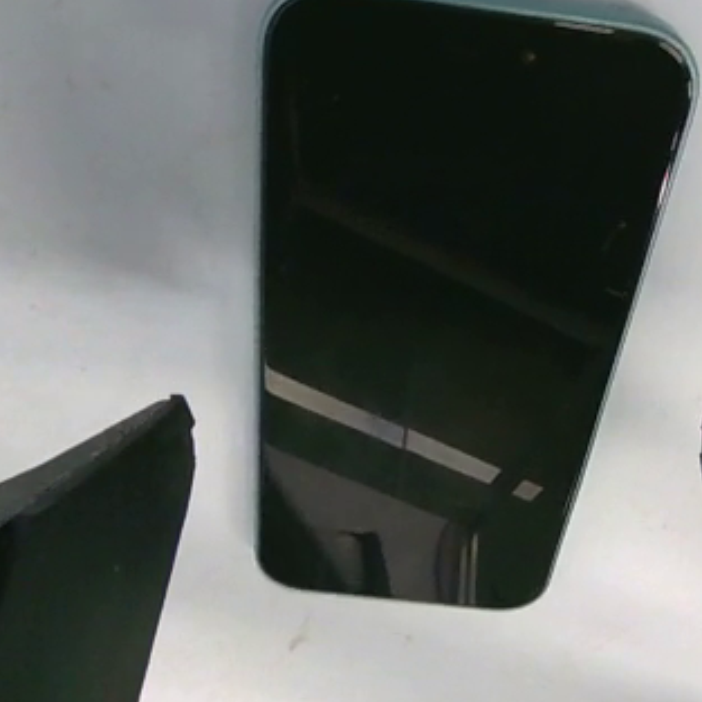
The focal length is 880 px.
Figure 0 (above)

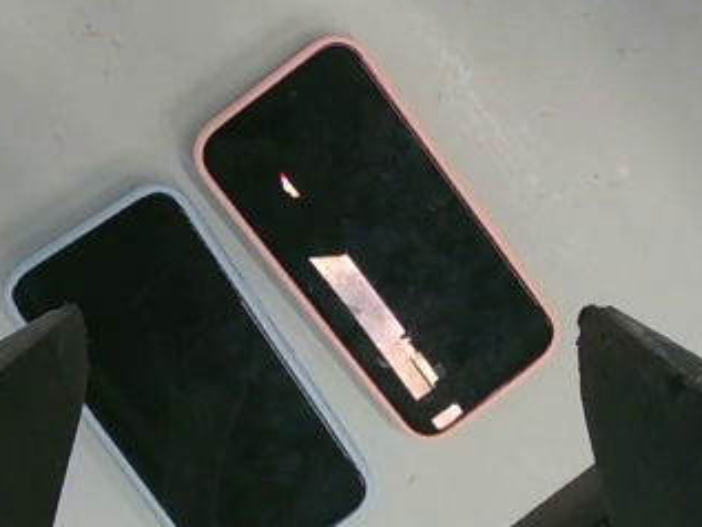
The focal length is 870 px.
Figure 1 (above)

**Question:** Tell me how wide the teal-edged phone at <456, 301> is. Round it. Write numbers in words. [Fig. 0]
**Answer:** Seven centimetres.

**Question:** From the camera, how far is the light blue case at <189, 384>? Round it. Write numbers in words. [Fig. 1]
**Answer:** Thirty-two centimetres.

